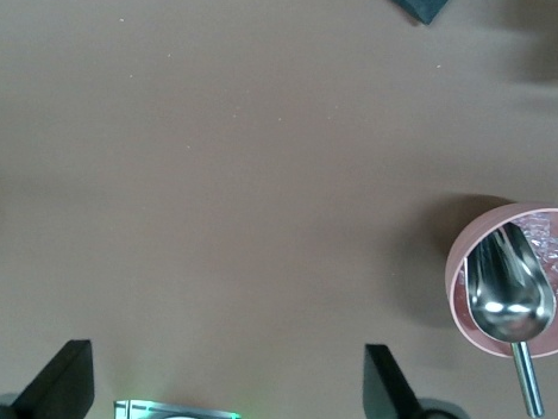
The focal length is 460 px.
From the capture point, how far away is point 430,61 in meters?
0.535

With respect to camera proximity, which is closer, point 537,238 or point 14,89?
point 14,89

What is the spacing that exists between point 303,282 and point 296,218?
9.6cm

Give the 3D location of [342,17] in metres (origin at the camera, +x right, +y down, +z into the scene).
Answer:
(0.072, -0.219, 0.515)

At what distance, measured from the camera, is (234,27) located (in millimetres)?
517

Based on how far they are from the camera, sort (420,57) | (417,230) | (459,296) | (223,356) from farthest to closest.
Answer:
(223,356), (417,230), (459,296), (420,57)

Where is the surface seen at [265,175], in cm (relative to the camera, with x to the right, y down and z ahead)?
(-1.7, -4.3, 58.4)

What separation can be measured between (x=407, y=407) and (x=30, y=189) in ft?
1.942

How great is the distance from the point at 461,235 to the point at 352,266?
0.144 m

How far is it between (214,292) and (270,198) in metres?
0.160

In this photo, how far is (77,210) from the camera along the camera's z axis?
59.6cm

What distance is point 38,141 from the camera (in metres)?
0.561

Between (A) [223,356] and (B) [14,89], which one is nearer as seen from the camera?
(B) [14,89]

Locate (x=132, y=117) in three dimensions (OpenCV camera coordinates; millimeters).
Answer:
(-179, -113, 552)

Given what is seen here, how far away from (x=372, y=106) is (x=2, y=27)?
1.460 ft

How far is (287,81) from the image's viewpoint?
1.774ft

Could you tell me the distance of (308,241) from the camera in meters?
0.618

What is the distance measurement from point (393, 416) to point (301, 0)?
0.484m

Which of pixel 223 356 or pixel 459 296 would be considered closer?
pixel 459 296

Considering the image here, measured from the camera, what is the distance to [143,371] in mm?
693

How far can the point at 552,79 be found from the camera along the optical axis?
1.790ft

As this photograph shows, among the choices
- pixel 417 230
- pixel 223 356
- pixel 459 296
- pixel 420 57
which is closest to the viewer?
pixel 420 57

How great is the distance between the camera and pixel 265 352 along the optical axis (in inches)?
26.92
